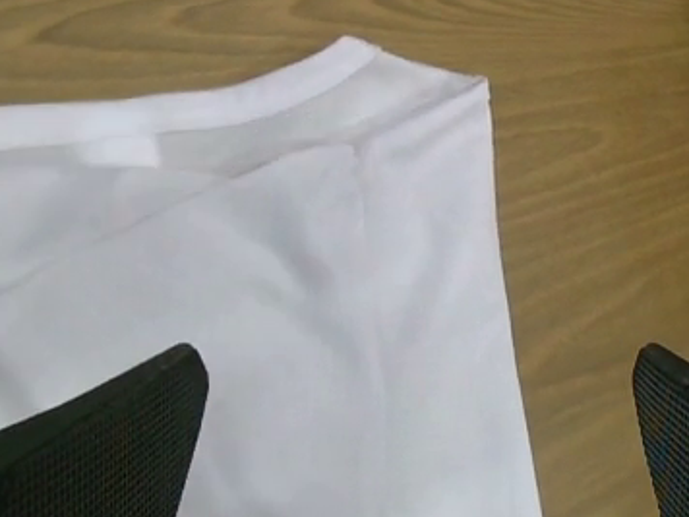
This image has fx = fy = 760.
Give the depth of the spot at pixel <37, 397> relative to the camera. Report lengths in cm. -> 24.2 cm.
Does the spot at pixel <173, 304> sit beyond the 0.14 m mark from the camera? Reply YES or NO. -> YES
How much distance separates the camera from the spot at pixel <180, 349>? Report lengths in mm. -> 144 mm from the camera.
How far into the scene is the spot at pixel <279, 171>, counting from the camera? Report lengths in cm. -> The depth is 27.8 cm.
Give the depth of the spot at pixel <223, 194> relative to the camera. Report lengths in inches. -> 10.6 in.
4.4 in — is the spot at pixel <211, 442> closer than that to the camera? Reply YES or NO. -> NO
